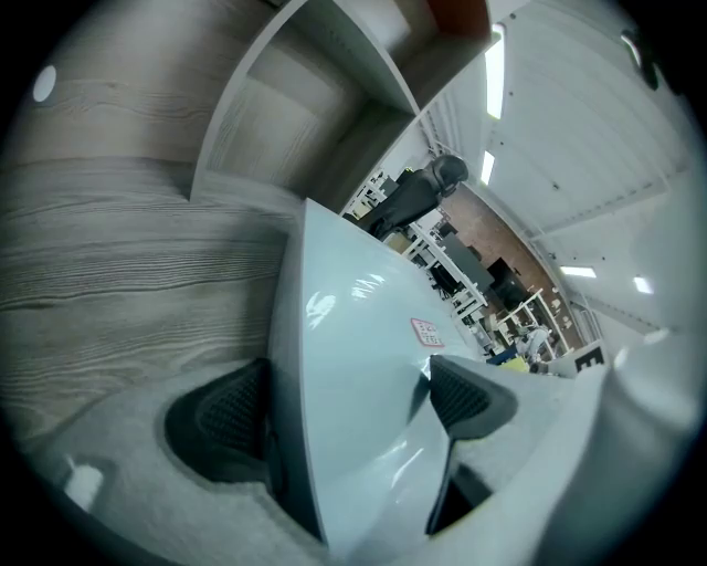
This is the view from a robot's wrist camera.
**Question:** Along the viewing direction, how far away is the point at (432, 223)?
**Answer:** About 2.03 meters.

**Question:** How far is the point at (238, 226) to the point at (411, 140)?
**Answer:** Close to 4.92 meters.

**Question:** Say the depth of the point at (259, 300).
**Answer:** Around 0.14 meters.

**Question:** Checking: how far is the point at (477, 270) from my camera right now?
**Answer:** I'd say 1.77 meters.

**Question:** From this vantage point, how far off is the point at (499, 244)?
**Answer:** About 3.47 meters.

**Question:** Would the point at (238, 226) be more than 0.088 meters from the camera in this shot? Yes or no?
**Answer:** Yes

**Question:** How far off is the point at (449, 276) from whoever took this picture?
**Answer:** Depth: 2.38 meters.

